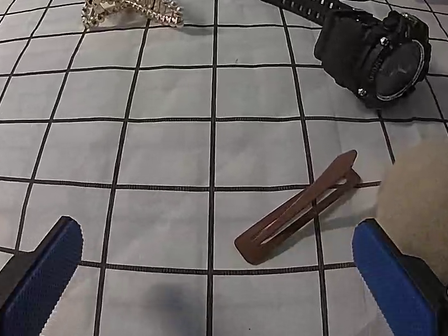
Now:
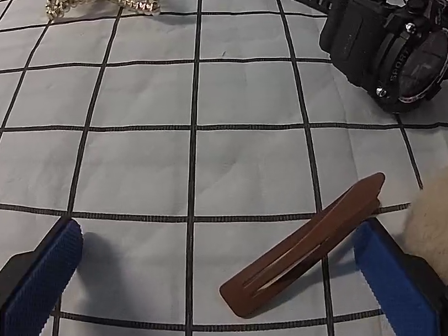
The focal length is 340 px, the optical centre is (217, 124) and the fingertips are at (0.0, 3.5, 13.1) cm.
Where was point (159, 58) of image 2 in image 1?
[183, 63]
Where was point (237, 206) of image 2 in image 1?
[248, 179]
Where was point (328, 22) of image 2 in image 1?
[320, 35]
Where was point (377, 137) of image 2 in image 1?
[361, 128]
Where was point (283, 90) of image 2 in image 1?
[285, 90]
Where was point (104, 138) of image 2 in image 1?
[141, 127]
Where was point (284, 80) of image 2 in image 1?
[286, 82]
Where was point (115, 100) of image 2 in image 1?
[148, 97]
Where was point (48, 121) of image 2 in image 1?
[92, 114]
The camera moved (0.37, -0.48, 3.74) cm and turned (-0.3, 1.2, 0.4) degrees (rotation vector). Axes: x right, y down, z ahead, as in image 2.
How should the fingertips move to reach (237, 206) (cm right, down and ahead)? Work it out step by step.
In image 1: (248, 179)
Lens distortion: small
Corrected for the turn = (248, 179) rotated by (0.3, -1.2, -0.4) degrees = (241, 177)
Disparity in y = 177 - 206 = -29 px
Pixels from centre = 177 - 124 = 53 px
Depth = (focal length * move down - pixels from centre * move ahead) / disparity = (340 * (-0.48) - 53 * 3.74) / (-29) = (-163.2 - 198.22) / (-29) = -361.42 / (-29) = 12.5 cm
Right of the camera = (x - centre x) * depth / focal length = (237 - 217) * 12.5 / 340 = 0.7 cm
Down from the camera = (y - centre y) * depth / focal length = (206 - 124) * 12.5 / 340 = 3.0 cm
Offset = (right, down, depth) - fingertips = (0.7, 3.0, 12.5) - (0.0, 3.5, 13.1) = (0.7, -0.5, -0.6) cm
Between the fingers? yes
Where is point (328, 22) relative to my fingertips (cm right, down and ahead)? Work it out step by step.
In image 1: (320, 35)
Lens distortion: large, but it has little effect on this depth
Corrected for the turn = (320, 35) rotated by (0.3, -1.2, -0.4) degrees = (312, 33)
Disparity in x = 312 - 328 = -16 px
Pixels from centre = 312 - 217 = 95 px
Depth = (focal length * move right - pixels from centre * move ahead) / disparity = (340 * 0.37 - 95 * 3.74) / (-16) = (125.8 - 355.3) / (-16) = -229.5 / (-16) = 14.3 cm
Right of the camera ≈ 5.0 cm
Down from the camera ≈ -4.6 cm
Offset = (right, down, depth) - fingertips = (5.0, -4.6, 14.3) - (0.0, 3.5, 13.1) = (5.0, -8.1, 1.2) cm
Between the fingers? no
